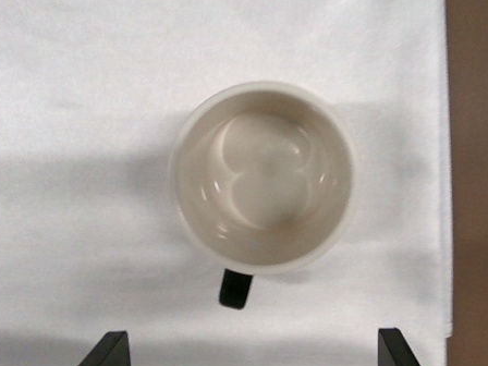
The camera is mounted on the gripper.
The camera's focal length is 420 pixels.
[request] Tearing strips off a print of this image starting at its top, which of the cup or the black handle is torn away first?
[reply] the cup
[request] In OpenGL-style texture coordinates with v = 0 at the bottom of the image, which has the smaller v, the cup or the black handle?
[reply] the black handle
